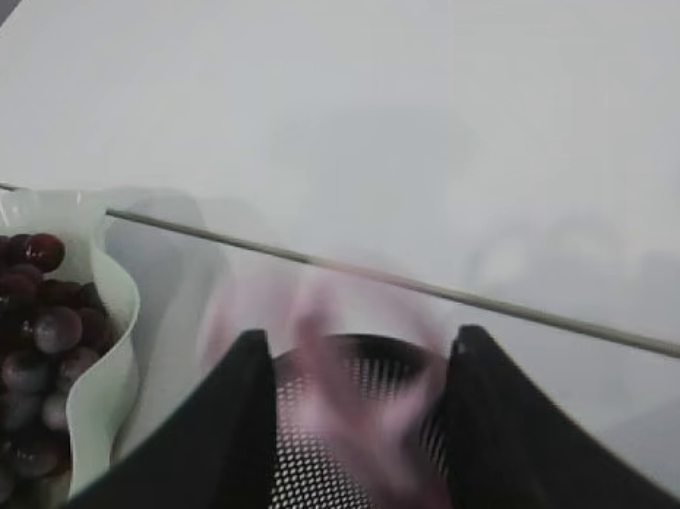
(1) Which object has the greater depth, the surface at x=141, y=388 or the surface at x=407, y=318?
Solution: surface at x=141, y=388
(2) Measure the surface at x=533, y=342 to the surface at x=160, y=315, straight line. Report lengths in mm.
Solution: 188
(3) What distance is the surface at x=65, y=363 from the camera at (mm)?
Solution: 300
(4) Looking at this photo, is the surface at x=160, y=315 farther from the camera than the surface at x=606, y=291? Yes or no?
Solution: yes
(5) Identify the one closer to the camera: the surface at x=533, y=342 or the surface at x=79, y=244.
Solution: surface at x=533, y=342
